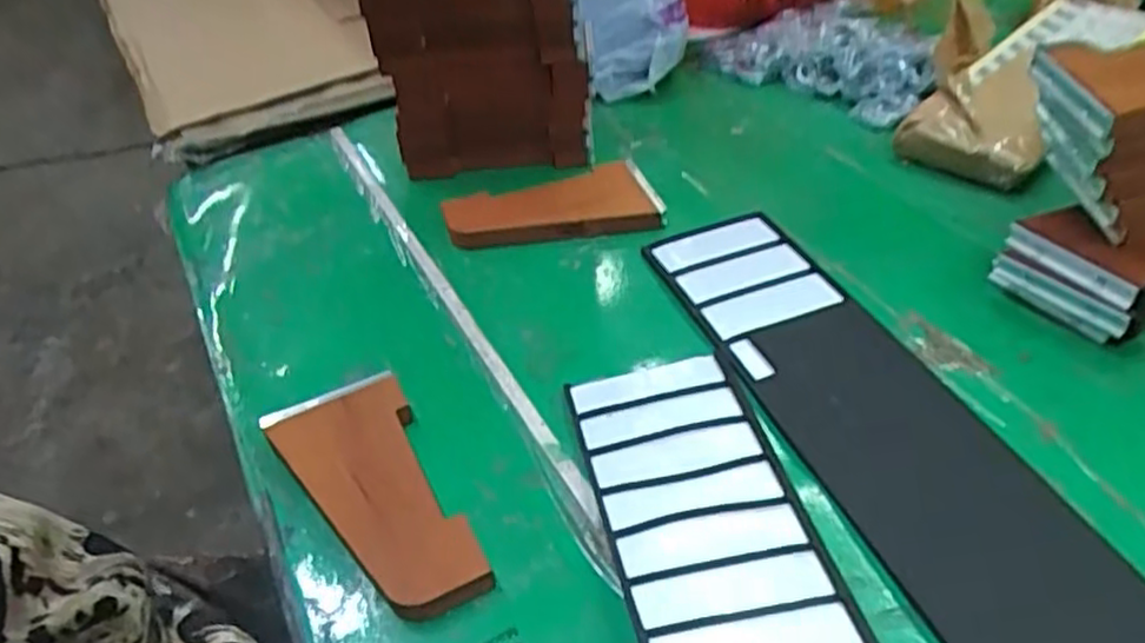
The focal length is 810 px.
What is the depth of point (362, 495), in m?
0.415
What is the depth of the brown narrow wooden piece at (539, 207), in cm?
60.3
